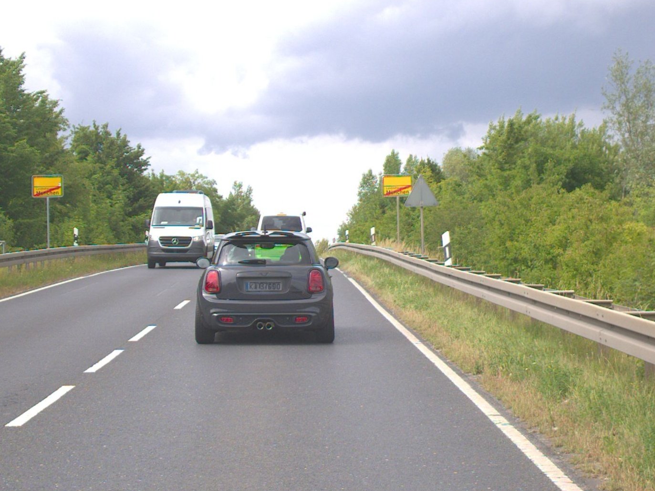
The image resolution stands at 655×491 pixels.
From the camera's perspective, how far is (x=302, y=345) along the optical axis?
20.3 metres

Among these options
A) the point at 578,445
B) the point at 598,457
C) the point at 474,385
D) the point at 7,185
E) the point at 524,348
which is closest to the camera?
the point at 598,457

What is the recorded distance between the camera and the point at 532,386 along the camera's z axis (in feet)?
46.8

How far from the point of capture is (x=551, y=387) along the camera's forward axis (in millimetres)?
13907

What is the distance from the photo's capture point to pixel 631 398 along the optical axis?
1228 cm

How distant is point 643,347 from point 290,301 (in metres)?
8.17

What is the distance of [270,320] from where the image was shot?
19549 millimetres

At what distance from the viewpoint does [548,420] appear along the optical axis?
482 inches

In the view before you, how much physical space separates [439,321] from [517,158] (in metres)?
36.7

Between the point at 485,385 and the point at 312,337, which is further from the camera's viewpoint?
the point at 312,337

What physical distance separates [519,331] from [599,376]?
5355mm

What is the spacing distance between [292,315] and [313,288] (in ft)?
1.38

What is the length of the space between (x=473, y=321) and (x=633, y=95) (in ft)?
113

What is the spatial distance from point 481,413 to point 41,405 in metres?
3.67

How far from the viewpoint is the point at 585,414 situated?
12123 millimetres

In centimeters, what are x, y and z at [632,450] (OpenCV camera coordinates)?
(190, 127, 1022)

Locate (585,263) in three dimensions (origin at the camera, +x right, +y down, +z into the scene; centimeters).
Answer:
(417, 30, 2646)

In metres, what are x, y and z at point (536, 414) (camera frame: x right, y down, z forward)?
(1.59, 1.27, 12.41)

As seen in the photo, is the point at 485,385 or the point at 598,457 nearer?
the point at 598,457

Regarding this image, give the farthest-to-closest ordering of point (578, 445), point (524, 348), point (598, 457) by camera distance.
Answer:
point (524, 348)
point (578, 445)
point (598, 457)

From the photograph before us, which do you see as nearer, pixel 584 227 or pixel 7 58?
pixel 584 227

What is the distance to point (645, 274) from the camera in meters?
22.6

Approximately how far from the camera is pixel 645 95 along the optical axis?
54.8m
